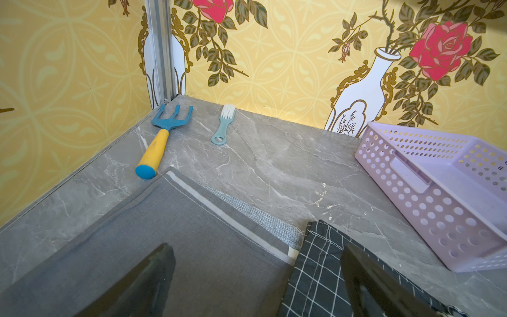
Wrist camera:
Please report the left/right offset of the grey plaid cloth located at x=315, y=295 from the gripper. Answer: right: 2.3 inches
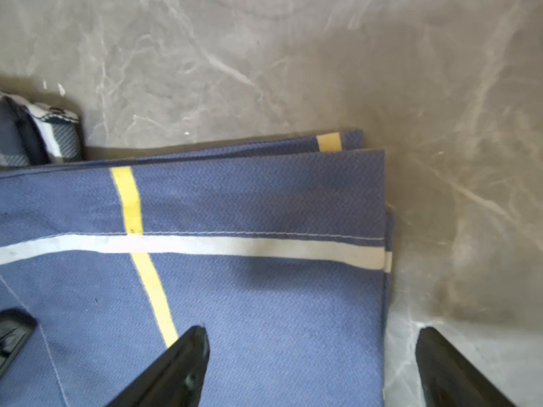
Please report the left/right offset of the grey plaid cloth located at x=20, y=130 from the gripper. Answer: left: 5.1 inches
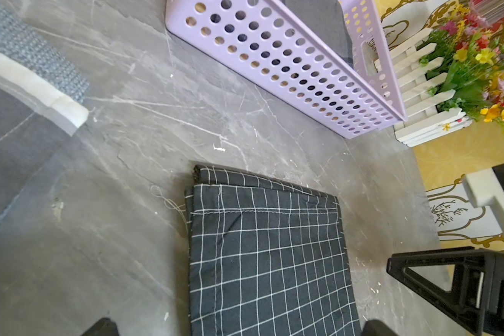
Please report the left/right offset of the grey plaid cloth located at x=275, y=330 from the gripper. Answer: right: 1.3 inches
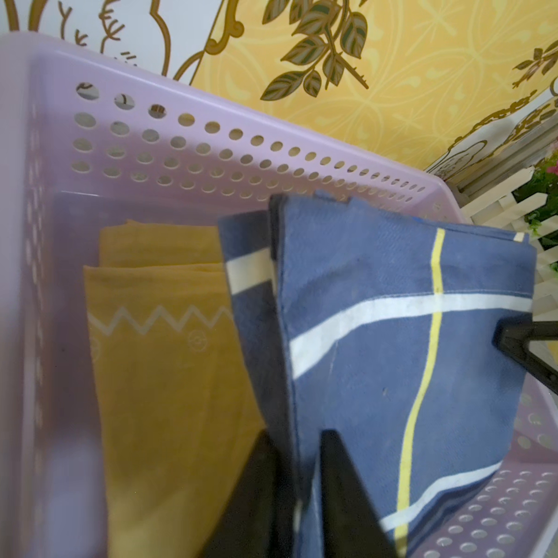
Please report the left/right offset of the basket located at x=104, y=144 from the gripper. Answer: left: 3.9 inches
